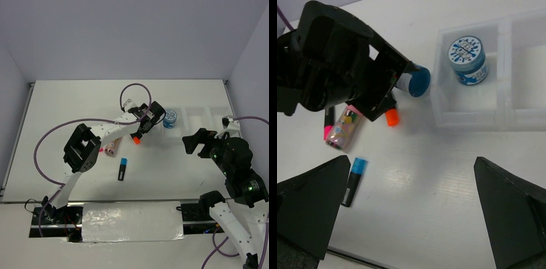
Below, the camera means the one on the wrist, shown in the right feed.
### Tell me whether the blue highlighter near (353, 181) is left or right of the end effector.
left

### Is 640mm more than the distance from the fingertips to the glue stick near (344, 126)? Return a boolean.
True

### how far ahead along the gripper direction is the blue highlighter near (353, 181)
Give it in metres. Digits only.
0.140

